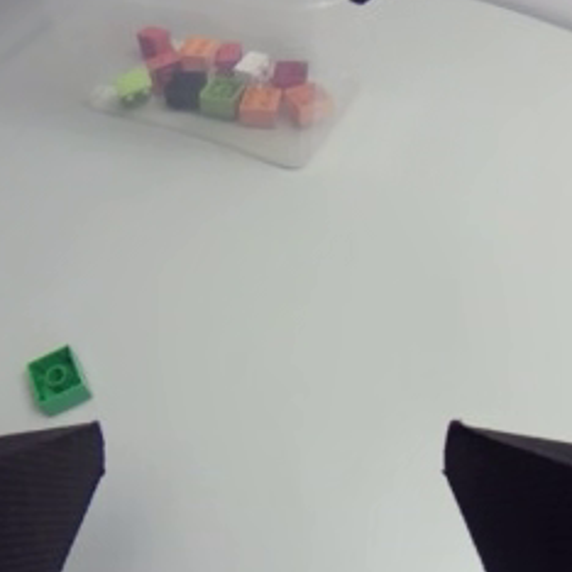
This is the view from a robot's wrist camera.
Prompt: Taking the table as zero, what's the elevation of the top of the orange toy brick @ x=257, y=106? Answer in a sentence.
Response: Measured up from the table, the highest point of the orange toy brick @ x=257, y=106 is at 7.5 cm.

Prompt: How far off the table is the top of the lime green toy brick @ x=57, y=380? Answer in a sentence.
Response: Measured up from the table, the highest point of the lime green toy brick @ x=57, y=380 is at 2.1 cm.

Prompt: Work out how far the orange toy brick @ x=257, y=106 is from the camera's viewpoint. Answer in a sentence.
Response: The camera depth at the orange toy brick @ x=257, y=106 is 39.6 cm.

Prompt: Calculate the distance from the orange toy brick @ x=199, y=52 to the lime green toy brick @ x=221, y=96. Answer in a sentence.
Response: distance from the orange toy brick @ x=199, y=52 to the lime green toy brick @ x=221, y=96 is roughly 4.3 cm

